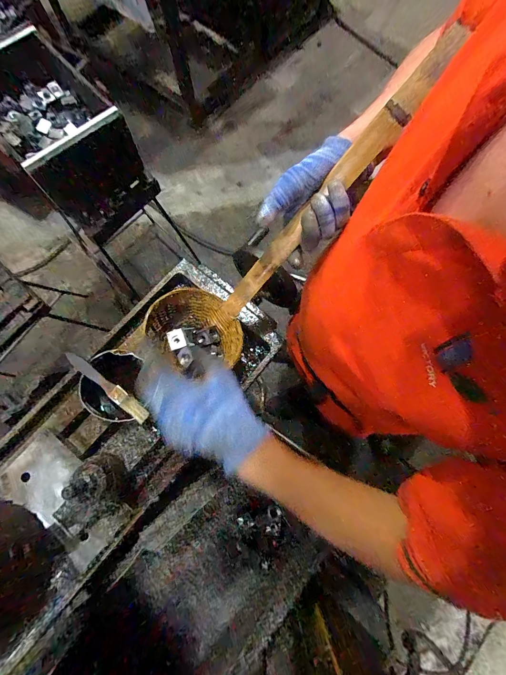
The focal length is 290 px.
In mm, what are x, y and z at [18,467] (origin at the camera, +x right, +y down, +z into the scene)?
(-339, 188, 417)

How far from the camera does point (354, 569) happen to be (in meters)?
0.47

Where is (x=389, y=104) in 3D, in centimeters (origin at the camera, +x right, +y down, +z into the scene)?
(12.7, -21.6, 26.8)

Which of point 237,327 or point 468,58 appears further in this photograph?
point 237,327

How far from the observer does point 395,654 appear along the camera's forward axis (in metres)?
0.38

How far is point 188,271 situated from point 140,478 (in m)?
0.34

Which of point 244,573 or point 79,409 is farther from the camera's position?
point 244,573

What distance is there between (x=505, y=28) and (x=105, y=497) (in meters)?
0.62

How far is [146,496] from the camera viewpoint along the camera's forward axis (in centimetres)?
42.3

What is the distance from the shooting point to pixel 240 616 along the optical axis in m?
0.50

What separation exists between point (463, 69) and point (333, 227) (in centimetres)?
14.7

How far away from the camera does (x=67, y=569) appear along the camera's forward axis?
0.38m

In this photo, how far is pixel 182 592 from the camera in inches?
20.96

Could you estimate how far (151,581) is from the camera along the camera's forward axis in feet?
1.76

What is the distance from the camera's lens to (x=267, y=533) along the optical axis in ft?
1.74

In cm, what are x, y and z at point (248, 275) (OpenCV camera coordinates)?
(-0.6, -8.4, 39.2)

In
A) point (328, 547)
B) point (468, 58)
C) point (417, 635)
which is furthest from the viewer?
point (328, 547)

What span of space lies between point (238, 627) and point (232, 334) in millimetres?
502

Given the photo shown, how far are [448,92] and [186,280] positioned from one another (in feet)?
1.32

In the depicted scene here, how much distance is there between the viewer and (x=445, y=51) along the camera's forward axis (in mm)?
242

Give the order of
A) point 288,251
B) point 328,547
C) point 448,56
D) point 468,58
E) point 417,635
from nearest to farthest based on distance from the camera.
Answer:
point 468,58
point 448,56
point 288,251
point 417,635
point 328,547

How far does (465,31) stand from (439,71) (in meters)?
0.03

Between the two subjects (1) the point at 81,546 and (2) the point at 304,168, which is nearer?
(2) the point at 304,168
